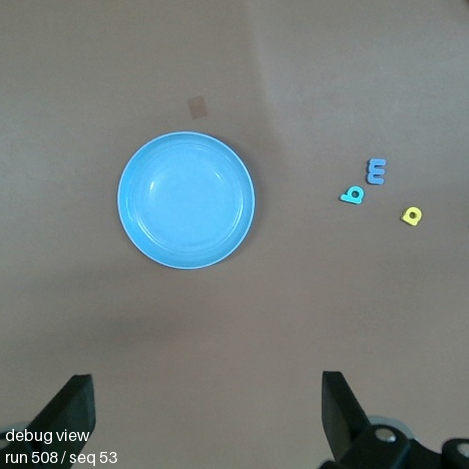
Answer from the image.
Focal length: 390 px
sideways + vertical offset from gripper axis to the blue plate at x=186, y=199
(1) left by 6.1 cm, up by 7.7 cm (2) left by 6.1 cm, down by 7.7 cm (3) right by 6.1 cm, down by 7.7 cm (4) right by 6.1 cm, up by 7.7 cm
1
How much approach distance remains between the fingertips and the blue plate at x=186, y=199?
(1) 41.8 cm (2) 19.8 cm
1
